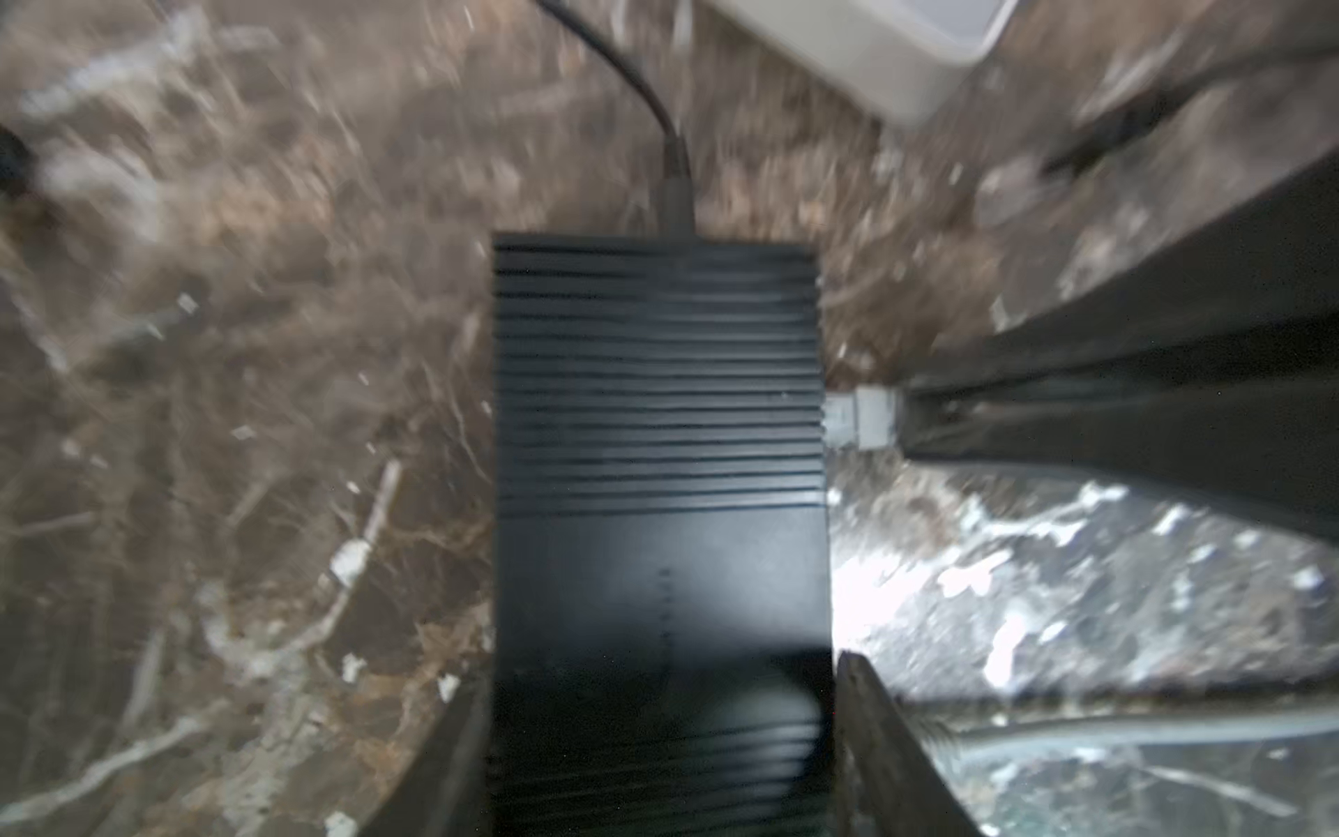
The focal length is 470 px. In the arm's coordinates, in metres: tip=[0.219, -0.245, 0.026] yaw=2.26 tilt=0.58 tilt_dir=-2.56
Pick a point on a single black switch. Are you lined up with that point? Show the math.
Single black switch: at (660, 377)
Spot straight below the gripper: (652, 649)
Error right in the image ≈ -0.001 m
Error up in the image ≈ 0.057 m
Image right, in the arm's axes = (cos(yaw), sin(yaw)) = (cos(2.26), sin(2.26)) = (-0.636, 0.772)
Image up, in the arm's axes = (-sin(yaw), cos(yaw)) = (-0.772, -0.636)
Move = error right × image right + error up × image up = -0.001 × (-0.636, 0.772) + 0.057 × (-0.772, -0.636) = (-0.043, -0.037) m
New position = tip + move = (0.219, -0.245) + (-0.043, -0.037) = (0.176, -0.282) m
Distance to move = √((-0.043)² + (-0.037)²) = 0.057 m
Lined up (within 0.02 m)? 0.057 ≥ 0.02, so no
